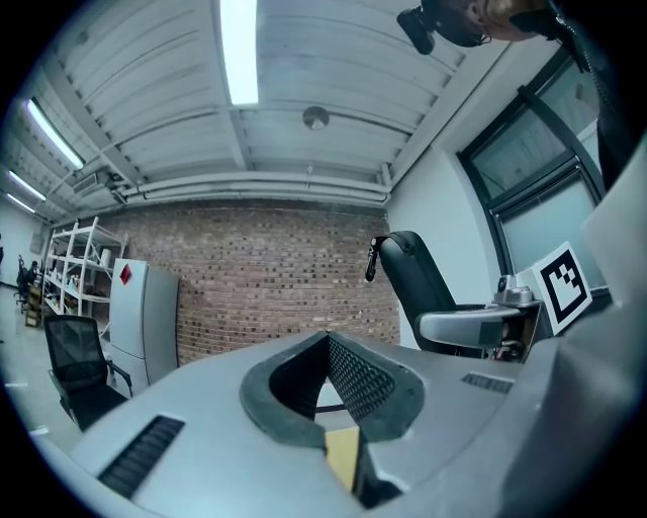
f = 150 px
[request] Tell me the distance between the camera and the surface at (465, 266).
[reply] Somewhere near 0.91 meters.
[request] Which is the far one, the surface at (327, 159) or the surface at (329, 389)?
[reply] The surface at (327, 159), by depth.
[request] Camera-to-surface at (237, 301) range?
[reply] Approximately 1.42 meters.
[request] Range to the surface at (218, 289)?
[reply] Depth: 1.41 meters.
[request] I'm checking: the surface at (362, 212) further than 0.85 meters from the camera?
[reply] yes
[request] Quick one: depth of the surface at (353, 152)?
[reply] Maybe 1.52 meters.
[request] Next, the distance between the surface at (327, 159) and the surface at (218, 289).
[reply] The distance is about 1.90 meters.
